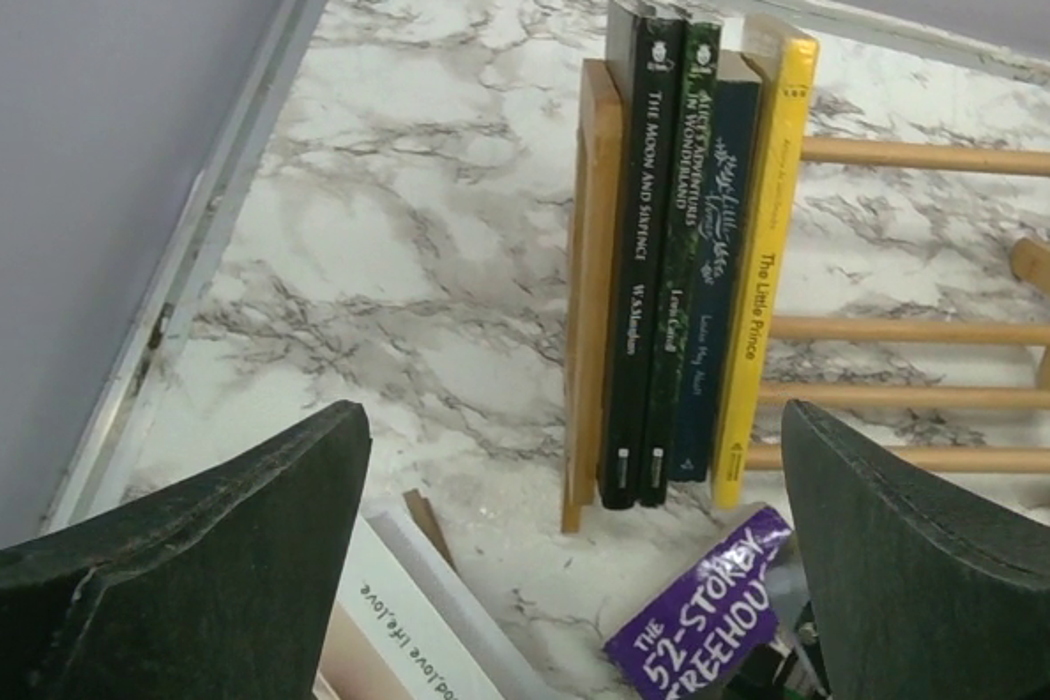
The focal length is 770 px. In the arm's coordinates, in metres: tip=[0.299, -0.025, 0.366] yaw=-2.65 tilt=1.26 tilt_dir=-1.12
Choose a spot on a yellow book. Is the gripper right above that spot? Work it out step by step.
Yellow book: pixel (782, 46)
Going straight down, the gripper lands at: (521, 561)
Error right in the image: about 0.083 m
Error up in the image: about 0.161 m
Image right, in the arm's axes = (cos(yaw), sin(yaw)) = (cos(-2.65), sin(-2.65)) = (-0.882, -0.472)
Image up, in the arm's axes = (-sin(yaw), cos(yaw)) = (0.472, -0.882)
Move = error right * image right + error up * image up = 0.083 * (-0.882, -0.472) + 0.161 * (0.472, -0.882) = (0.003, -0.181) m
New position = tip + move = (0.299, -0.025) + (0.003, -0.181) = (0.302, -0.206) m
Distance to move = sqrt(0.003^2 + (-0.181)^2) = 0.181 m
Lined up (within 0.02 m)? 0.181 >= 0.02, so no
